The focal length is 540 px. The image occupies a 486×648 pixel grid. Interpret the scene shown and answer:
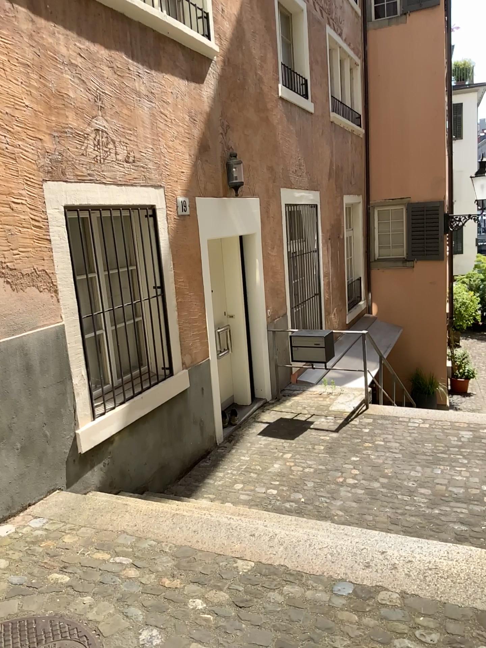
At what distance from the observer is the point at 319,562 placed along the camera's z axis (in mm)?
2436

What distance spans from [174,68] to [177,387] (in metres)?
2.71

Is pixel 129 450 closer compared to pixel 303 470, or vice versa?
pixel 129 450

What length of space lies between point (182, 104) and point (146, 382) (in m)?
2.44

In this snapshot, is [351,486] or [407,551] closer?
[407,551]

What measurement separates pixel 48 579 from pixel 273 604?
1037 millimetres

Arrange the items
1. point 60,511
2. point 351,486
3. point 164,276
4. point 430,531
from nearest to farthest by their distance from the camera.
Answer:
point 60,511 → point 430,531 → point 351,486 → point 164,276

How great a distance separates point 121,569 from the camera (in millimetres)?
2477

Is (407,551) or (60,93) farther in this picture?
(60,93)

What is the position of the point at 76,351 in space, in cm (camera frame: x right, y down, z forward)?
(-109, 19, 350)

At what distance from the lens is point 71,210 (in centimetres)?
364

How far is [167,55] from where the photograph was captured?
4477 millimetres

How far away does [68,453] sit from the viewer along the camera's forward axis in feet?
11.3

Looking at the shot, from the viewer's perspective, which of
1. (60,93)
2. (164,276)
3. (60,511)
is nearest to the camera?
(60,511)

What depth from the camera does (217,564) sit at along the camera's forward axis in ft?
8.09

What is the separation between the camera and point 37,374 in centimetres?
321

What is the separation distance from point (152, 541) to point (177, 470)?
6.78ft

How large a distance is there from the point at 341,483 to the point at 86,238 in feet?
9.08

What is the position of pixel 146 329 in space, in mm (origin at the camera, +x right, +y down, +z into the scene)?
(-847, 61, 4691)

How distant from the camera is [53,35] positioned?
129 inches

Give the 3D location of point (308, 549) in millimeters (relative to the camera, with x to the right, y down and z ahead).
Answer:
(303, 1061, 2514)

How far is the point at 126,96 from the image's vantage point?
13.0 ft

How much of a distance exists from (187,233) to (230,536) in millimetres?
2855
